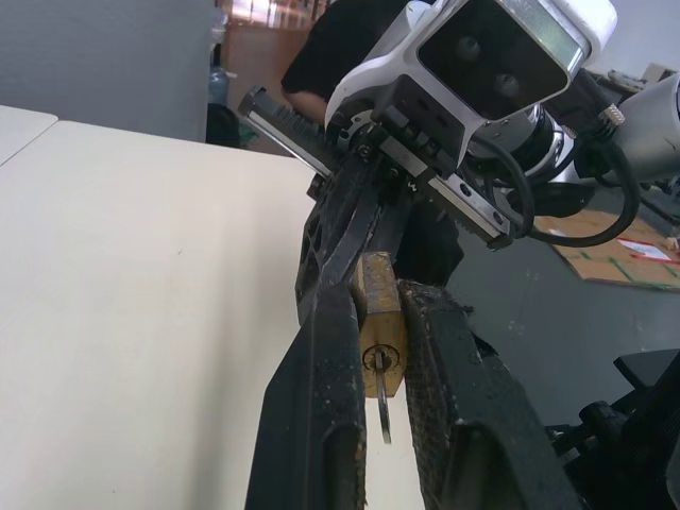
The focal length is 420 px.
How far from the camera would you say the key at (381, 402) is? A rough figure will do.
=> Close to 9cm.
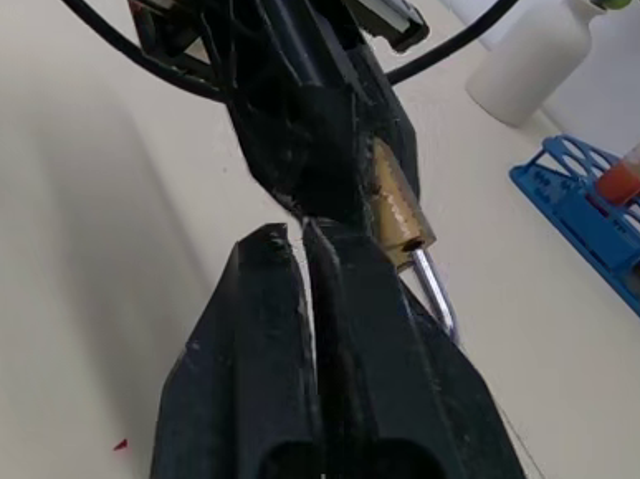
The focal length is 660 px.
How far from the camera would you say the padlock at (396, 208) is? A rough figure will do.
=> Close to 12cm.
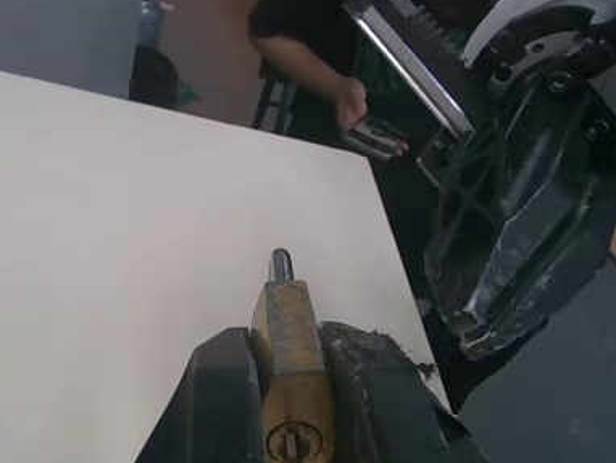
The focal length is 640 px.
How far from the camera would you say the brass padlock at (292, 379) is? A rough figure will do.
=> Close to 8cm.
